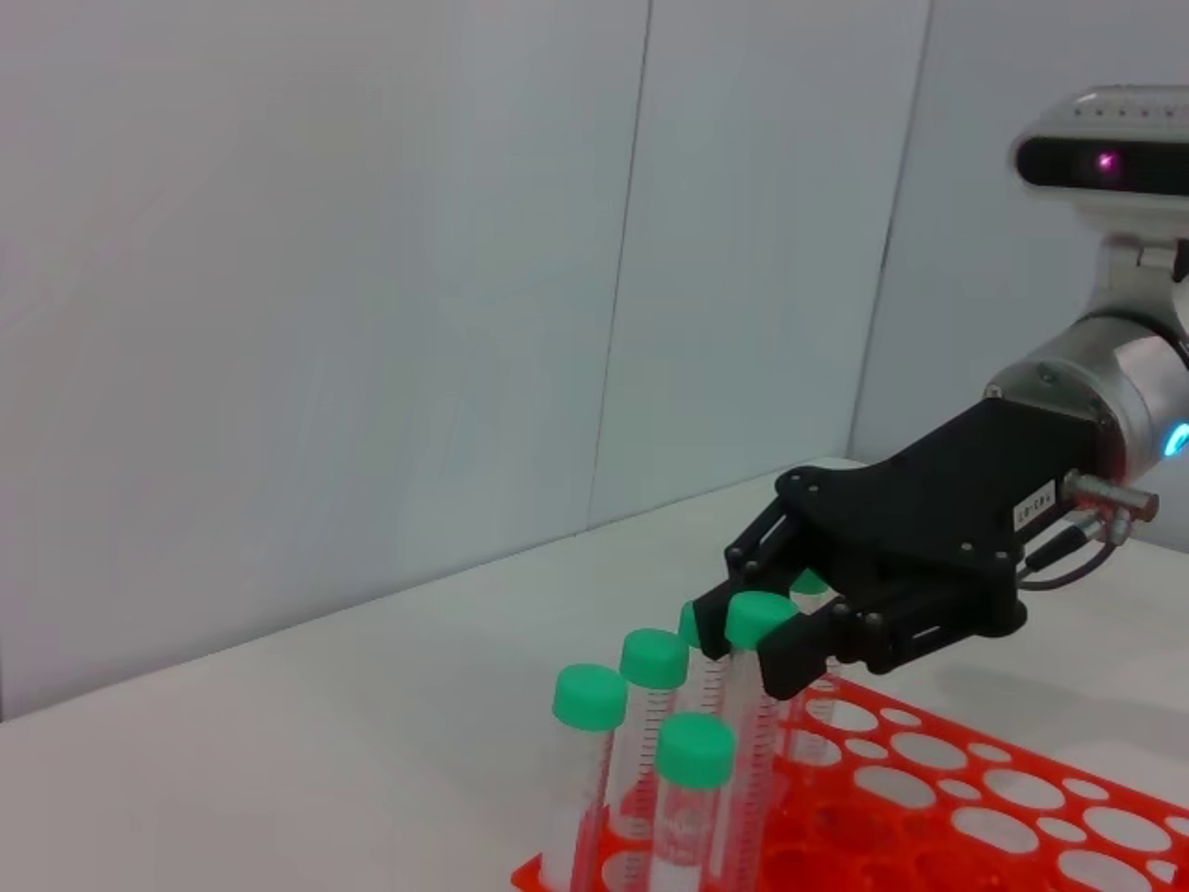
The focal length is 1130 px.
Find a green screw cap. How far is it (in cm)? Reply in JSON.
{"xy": [591, 692], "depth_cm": 31.8}
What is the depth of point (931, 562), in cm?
34.5
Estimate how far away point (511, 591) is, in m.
0.67
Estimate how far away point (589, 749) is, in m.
0.32
